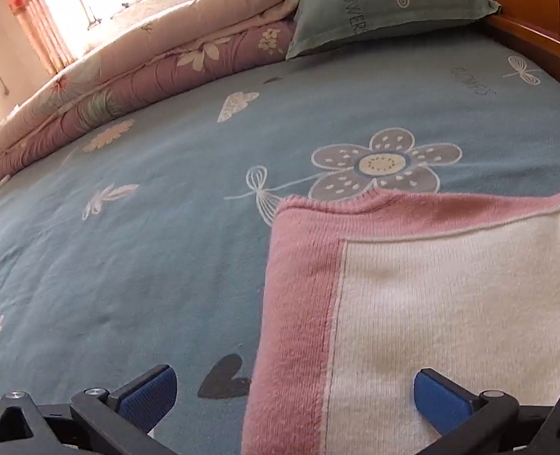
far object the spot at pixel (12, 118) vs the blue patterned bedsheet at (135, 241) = The spot at pixel (12, 118)
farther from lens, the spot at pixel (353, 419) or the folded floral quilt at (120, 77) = The folded floral quilt at (120, 77)
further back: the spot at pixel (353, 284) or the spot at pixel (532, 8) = The spot at pixel (532, 8)
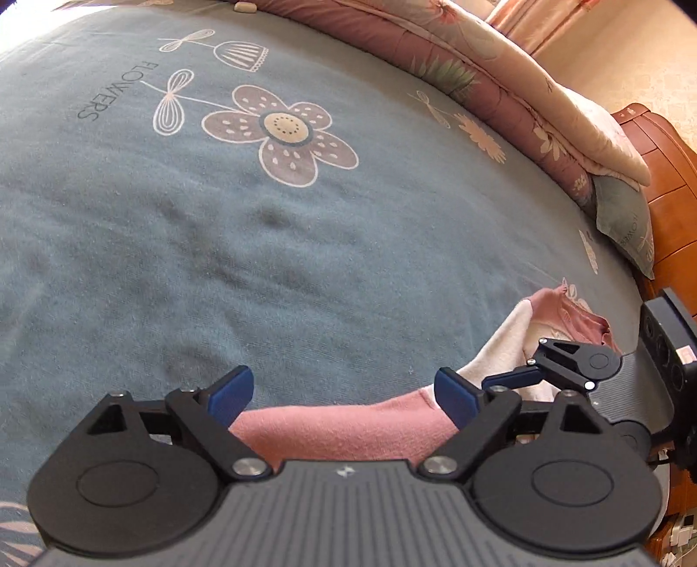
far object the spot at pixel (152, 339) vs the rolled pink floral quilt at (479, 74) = The rolled pink floral quilt at (479, 74)
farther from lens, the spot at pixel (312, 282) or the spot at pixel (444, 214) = The spot at pixel (444, 214)
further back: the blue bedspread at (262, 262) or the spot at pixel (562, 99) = The spot at pixel (562, 99)
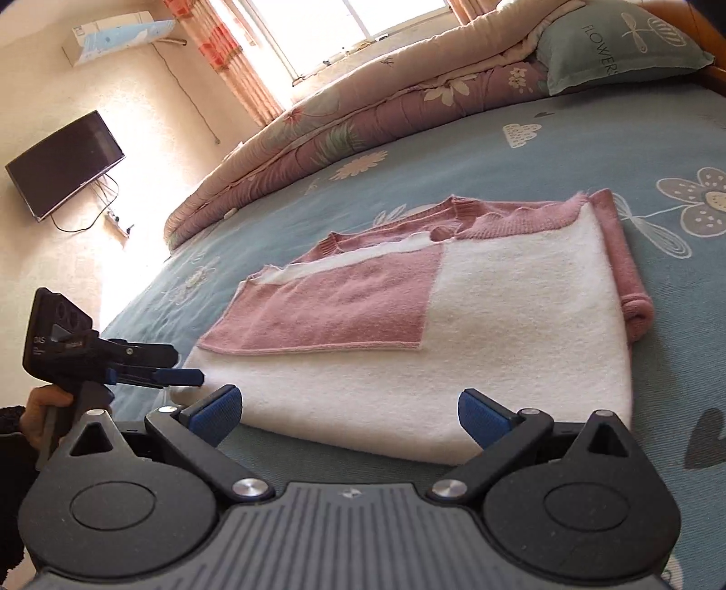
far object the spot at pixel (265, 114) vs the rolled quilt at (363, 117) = The spot at pixel (265, 114)
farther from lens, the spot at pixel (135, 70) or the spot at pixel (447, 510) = The spot at pixel (135, 70)
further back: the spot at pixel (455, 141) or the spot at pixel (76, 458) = The spot at pixel (455, 141)
